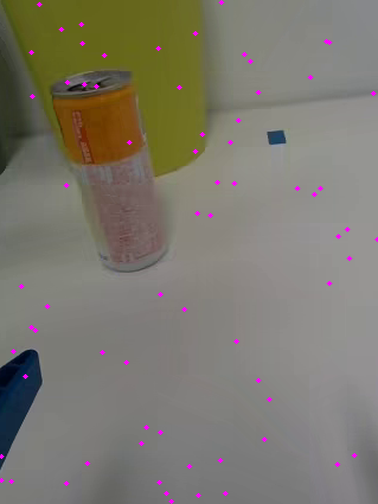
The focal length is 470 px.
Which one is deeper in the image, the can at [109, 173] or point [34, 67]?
Point [34, 67]
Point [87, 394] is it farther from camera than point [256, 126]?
No
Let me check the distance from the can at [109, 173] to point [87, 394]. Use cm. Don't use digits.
Thirteen centimetres
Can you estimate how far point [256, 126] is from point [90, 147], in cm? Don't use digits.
Thirty-one centimetres
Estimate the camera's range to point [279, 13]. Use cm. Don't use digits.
Fifty-three centimetres
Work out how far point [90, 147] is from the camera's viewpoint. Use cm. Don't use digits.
Twenty-eight centimetres
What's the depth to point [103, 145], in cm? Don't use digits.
Twenty-eight centimetres
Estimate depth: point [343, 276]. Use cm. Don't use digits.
Thirty-one centimetres
